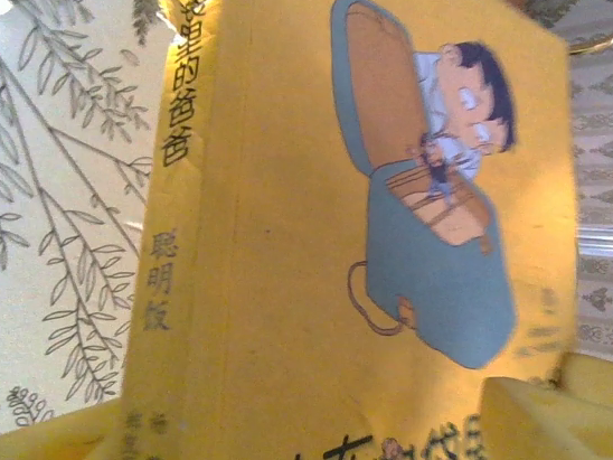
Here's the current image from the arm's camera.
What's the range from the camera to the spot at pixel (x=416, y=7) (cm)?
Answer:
12.3
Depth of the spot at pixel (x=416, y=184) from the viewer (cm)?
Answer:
10.9
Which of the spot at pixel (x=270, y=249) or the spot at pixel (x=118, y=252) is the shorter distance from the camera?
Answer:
spot at pixel (x=270, y=249)
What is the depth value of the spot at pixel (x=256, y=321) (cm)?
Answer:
7.1
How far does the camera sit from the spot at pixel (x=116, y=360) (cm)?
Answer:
11.7
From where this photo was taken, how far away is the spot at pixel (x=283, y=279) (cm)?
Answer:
7.7
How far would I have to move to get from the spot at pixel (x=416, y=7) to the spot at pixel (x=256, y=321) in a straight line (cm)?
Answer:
10.2
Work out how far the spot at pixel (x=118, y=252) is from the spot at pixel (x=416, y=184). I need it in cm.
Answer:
7.9
